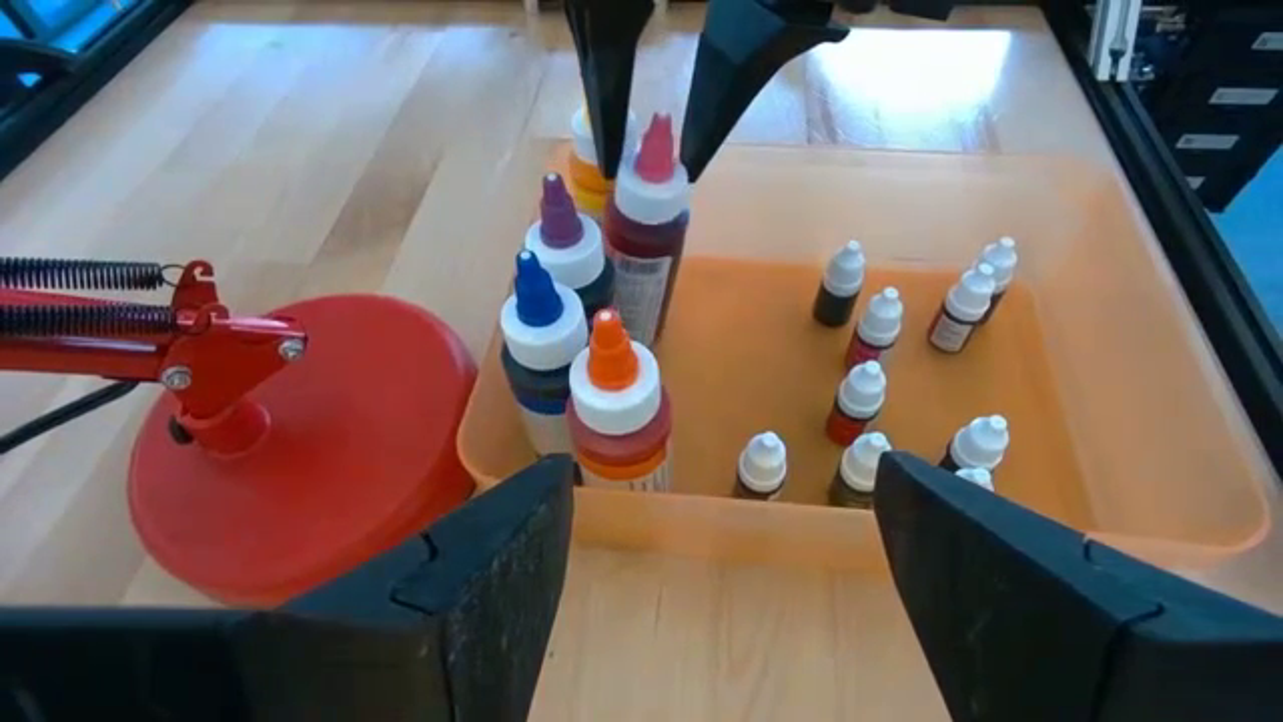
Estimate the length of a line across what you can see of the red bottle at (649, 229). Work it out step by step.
Actual span: about 3.3 cm
Opposite edges: (606, 220), (684, 236)
Apparent span = sqrt((684 - 606)^2 + (236 - 220)^2) = 80 px
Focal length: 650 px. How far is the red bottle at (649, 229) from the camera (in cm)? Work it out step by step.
Distance from the camera = focal length * actual span / apparent span = 650 * 3.3 / 80 = 26.8 cm
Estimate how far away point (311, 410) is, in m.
0.274
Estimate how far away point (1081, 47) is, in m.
0.466
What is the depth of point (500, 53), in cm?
49.6
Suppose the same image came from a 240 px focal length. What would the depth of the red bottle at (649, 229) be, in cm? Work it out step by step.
Distance from the camera = focal length * actual span / apparent span = 240 * 3.3 / 80 = 9.9 cm
